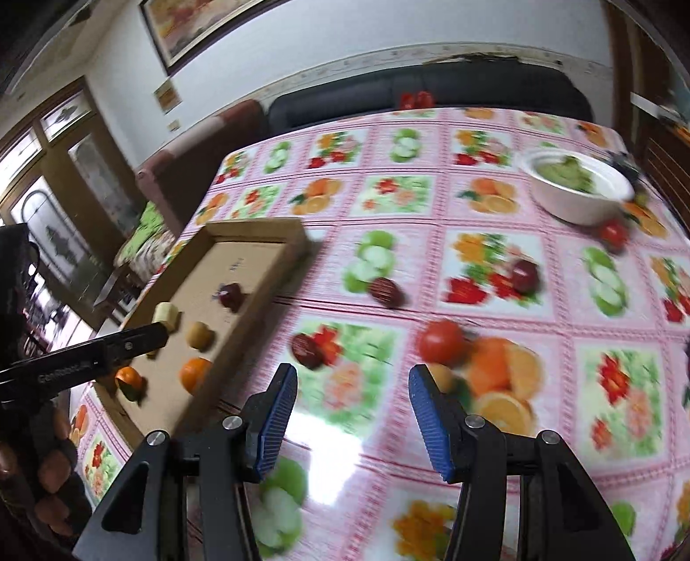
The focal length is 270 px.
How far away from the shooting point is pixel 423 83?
1044mm

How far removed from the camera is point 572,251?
0.667 feet

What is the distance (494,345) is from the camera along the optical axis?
0.583 feet

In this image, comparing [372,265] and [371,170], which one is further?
[371,170]

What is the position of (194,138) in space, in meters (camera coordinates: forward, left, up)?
(1.181, 0.823, 0.797)

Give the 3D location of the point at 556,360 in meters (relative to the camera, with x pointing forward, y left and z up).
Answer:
(0.150, -0.157, -0.057)

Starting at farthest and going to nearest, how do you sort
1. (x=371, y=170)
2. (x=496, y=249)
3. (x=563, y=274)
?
(x=371, y=170) → (x=496, y=249) → (x=563, y=274)

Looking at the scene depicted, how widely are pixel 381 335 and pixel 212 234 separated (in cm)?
32.6

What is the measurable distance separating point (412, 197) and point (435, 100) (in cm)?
111.5

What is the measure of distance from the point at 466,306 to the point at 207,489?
21.4cm

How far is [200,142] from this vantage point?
1.20 m

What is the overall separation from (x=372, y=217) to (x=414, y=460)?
0.26m

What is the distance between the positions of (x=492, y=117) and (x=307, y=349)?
474mm

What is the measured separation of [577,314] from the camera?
0.541ft

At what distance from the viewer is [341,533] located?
4.57 inches

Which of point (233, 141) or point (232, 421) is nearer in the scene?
point (232, 421)

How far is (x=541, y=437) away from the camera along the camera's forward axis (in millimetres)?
58

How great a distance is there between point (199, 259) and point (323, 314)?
259mm

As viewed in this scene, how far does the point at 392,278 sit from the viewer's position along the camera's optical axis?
25.2cm

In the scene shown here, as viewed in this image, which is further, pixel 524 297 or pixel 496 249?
pixel 496 249

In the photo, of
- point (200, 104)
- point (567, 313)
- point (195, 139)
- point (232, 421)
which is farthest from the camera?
point (200, 104)

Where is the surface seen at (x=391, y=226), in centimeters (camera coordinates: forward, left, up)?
(30.1, -5.2, 6.2)

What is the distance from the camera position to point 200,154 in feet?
4.03
